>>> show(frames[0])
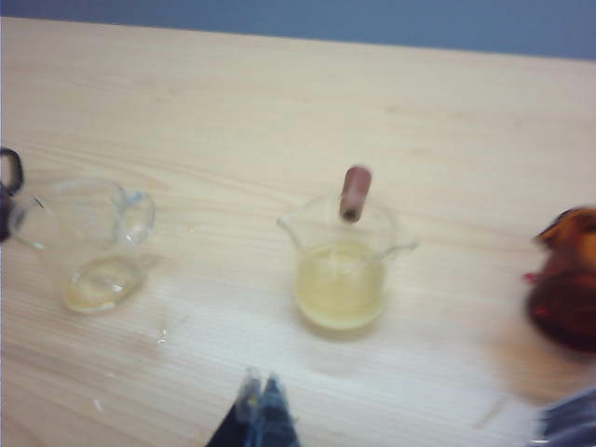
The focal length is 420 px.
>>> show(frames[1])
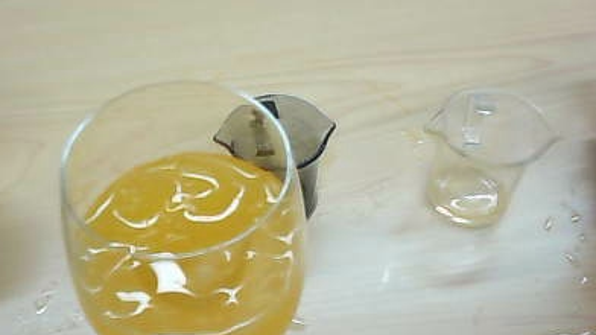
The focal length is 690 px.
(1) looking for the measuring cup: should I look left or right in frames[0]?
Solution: Left
